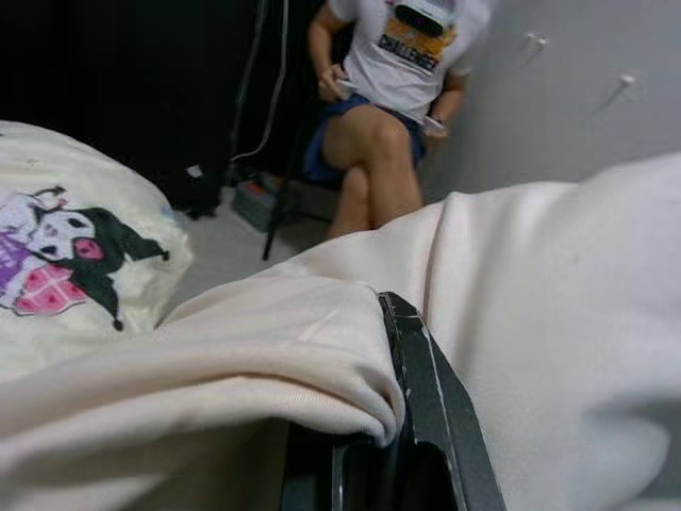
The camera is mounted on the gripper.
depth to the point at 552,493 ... 2.9 in.
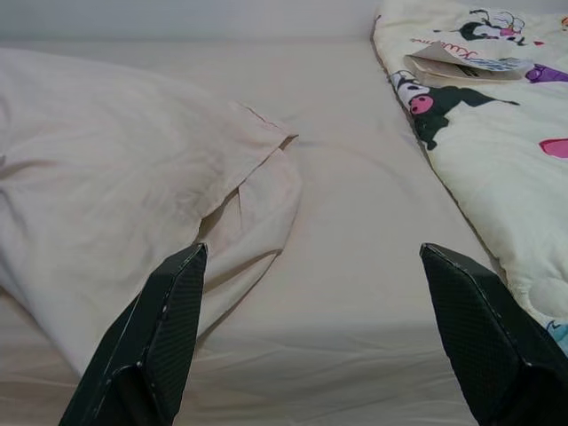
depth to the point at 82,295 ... 10.3 in.
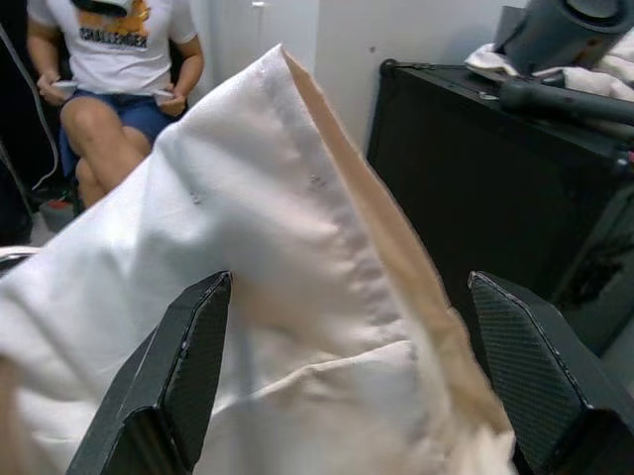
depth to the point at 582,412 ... 2.6 in.
